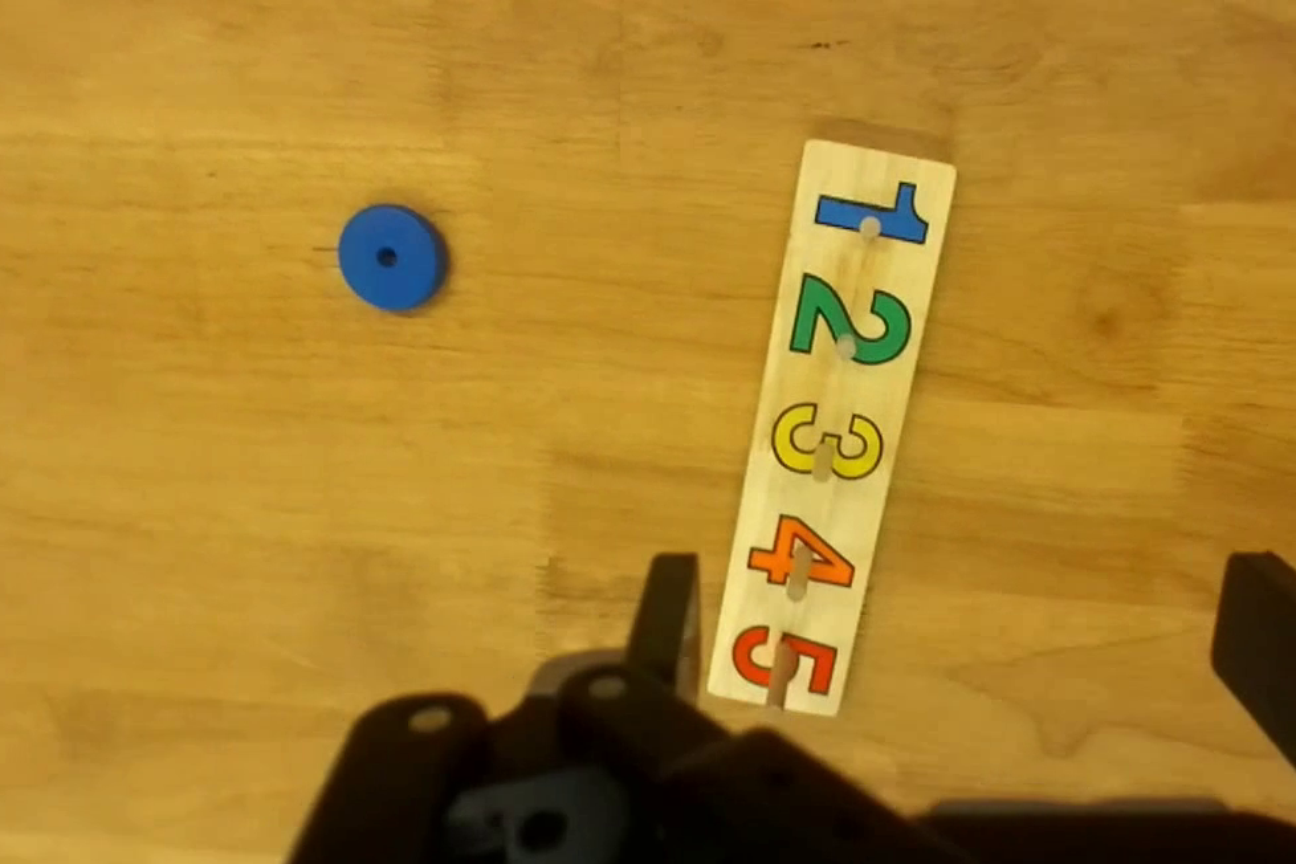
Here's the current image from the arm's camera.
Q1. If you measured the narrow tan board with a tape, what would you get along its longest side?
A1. 22.0 centimeters

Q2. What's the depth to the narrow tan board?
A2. 36.5 centimeters

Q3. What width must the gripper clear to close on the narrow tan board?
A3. 5.5 centimeters

